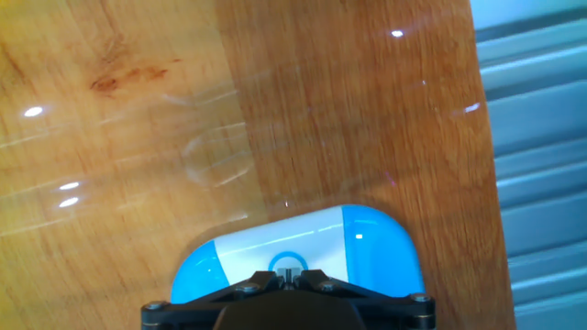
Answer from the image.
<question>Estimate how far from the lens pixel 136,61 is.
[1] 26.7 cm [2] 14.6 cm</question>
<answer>1</answer>
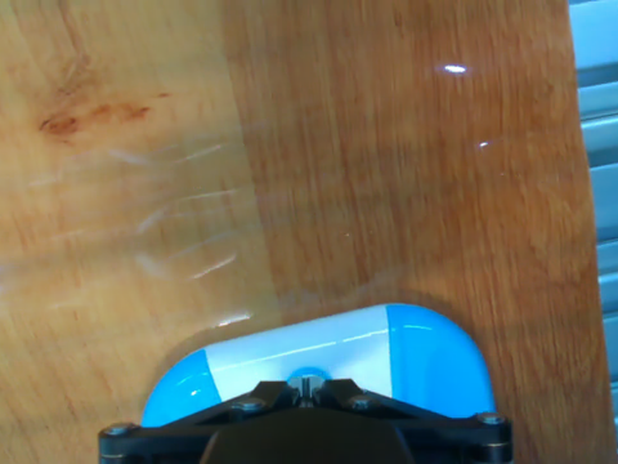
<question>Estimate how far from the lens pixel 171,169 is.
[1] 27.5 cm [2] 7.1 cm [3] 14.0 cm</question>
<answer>1</answer>
